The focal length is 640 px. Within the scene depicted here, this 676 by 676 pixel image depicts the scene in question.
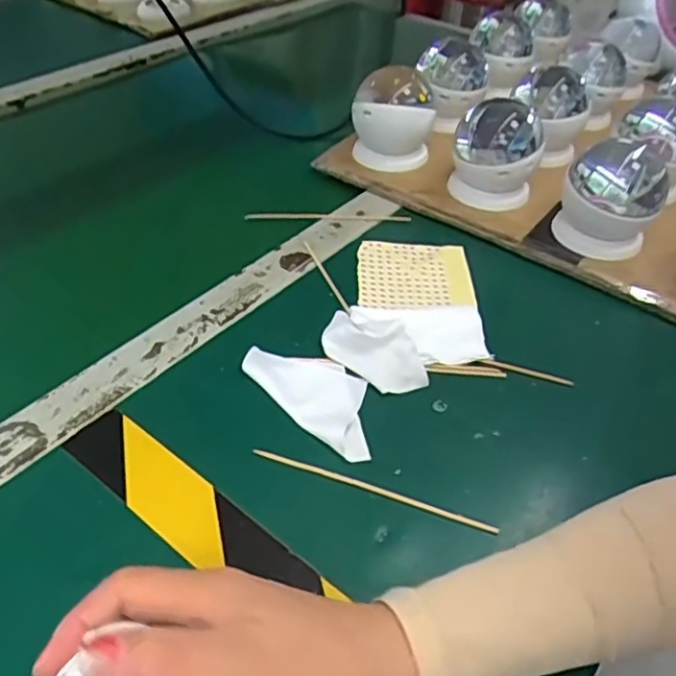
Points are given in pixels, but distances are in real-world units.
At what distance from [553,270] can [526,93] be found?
0.184m

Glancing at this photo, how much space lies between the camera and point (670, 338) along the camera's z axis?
1.580 ft

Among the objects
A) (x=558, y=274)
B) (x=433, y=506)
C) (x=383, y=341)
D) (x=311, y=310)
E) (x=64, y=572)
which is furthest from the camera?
(x=558, y=274)

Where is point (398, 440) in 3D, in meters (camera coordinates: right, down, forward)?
(0.036, 0.062, 0.386)

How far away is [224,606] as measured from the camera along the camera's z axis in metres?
0.230

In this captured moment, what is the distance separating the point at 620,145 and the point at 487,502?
304 millimetres

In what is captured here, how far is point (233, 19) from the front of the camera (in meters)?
1.035

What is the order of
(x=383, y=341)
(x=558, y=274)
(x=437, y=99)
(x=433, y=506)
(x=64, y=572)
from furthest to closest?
(x=437, y=99) > (x=558, y=274) > (x=383, y=341) > (x=433, y=506) > (x=64, y=572)

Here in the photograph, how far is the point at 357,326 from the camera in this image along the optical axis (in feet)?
1.414

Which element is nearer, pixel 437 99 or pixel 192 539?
pixel 192 539

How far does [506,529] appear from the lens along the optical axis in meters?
0.344

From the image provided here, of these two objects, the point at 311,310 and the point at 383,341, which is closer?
the point at 383,341

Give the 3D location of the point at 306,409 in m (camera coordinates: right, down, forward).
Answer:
(-0.020, 0.045, 0.398)

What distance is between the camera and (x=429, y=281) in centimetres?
50.5

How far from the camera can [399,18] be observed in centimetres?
128.7

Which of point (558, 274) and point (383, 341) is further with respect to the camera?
point (558, 274)

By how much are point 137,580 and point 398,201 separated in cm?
43.5

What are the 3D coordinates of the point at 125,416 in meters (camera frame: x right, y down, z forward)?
(-0.132, 0.048, 0.393)

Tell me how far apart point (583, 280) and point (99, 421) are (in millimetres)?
381

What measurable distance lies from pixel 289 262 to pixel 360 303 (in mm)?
76

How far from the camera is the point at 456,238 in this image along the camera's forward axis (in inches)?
21.90

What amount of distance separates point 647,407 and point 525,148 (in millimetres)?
231

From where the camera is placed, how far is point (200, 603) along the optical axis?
0.233 metres
